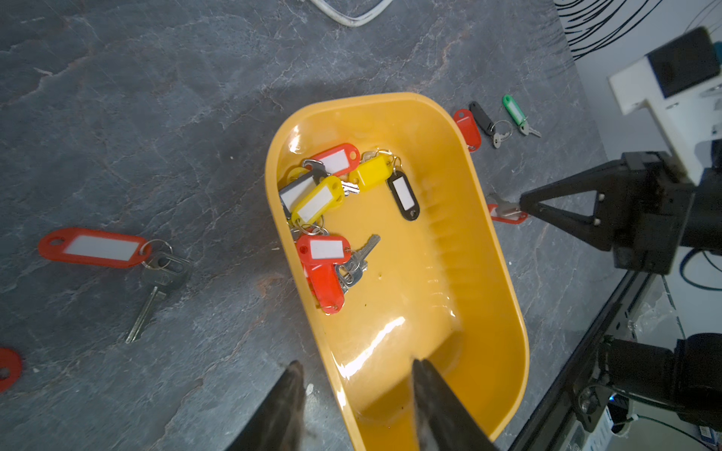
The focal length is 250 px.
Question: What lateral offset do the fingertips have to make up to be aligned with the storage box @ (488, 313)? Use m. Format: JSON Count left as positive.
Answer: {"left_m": -0.119}

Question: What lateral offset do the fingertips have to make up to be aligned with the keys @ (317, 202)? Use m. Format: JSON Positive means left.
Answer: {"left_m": 0.031}

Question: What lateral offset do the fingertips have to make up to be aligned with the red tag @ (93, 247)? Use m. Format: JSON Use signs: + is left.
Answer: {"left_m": 0.153}

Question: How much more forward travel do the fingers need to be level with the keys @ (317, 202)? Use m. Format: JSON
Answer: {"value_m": 0.120}

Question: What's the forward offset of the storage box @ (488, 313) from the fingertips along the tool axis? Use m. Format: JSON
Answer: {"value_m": 0.111}

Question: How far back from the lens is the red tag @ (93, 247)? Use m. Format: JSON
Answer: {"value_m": 0.145}

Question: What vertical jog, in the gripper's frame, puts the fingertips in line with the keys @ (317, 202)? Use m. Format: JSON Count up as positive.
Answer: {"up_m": 0.016}

